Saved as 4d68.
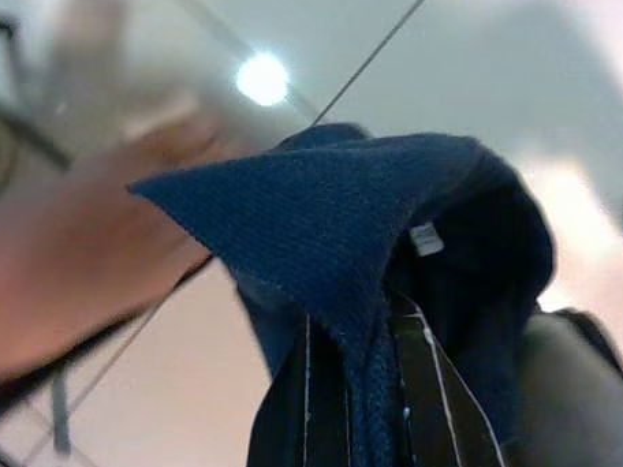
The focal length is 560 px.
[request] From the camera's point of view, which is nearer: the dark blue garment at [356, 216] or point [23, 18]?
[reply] the dark blue garment at [356, 216]
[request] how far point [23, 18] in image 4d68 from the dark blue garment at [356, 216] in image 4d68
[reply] 839 mm
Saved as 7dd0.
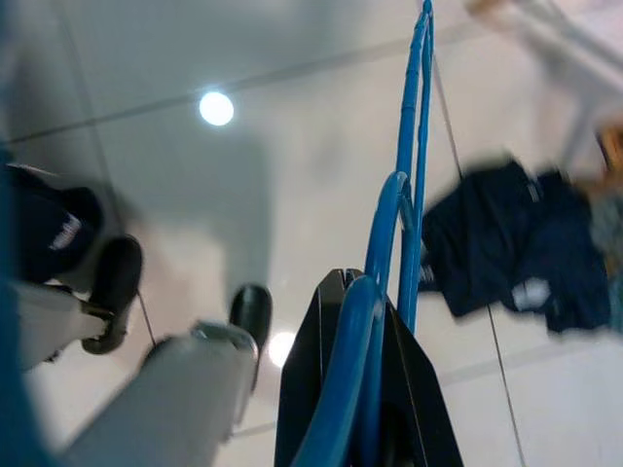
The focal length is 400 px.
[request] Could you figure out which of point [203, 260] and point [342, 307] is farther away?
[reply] point [203, 260]
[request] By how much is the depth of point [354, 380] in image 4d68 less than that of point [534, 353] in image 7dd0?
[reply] 633 mm
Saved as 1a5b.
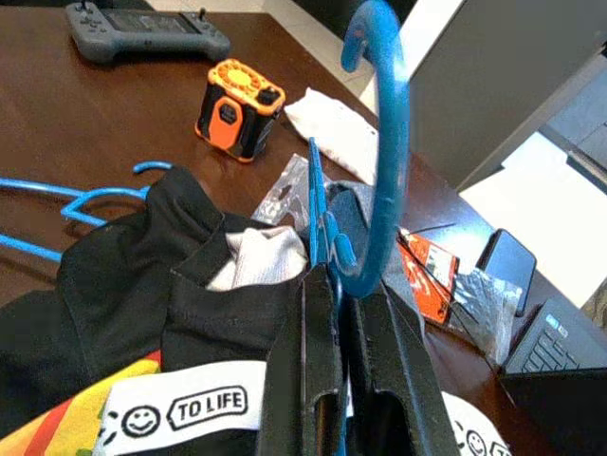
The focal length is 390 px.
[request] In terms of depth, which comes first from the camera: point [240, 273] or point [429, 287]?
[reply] point [240, 273]
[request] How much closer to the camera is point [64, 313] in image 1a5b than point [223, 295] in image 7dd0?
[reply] 469 mm
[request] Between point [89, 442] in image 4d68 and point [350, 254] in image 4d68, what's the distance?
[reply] 937 mm
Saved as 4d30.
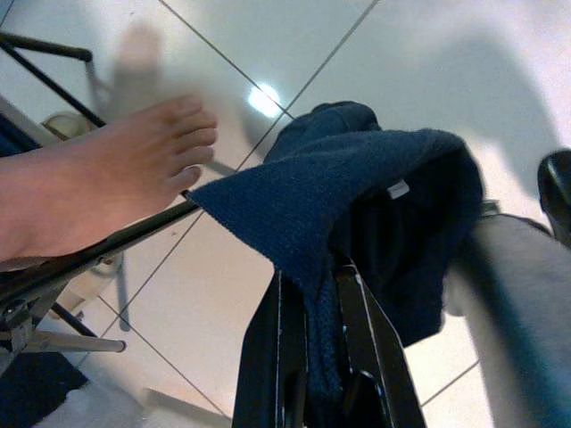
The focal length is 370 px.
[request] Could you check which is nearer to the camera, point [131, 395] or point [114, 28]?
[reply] point [114, 28]
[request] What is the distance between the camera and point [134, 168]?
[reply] 267 mm
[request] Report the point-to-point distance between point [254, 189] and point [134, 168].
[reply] 214 mm
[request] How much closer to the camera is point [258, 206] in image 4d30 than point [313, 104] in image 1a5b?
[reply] 463 mm
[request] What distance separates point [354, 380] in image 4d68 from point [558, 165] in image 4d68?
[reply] 637 mm
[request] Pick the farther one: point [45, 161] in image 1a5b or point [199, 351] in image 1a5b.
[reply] point [45, 161] in image 1a5b
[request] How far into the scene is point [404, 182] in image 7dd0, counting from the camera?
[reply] 117 mm
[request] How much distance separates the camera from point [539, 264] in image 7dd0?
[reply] 625 mm
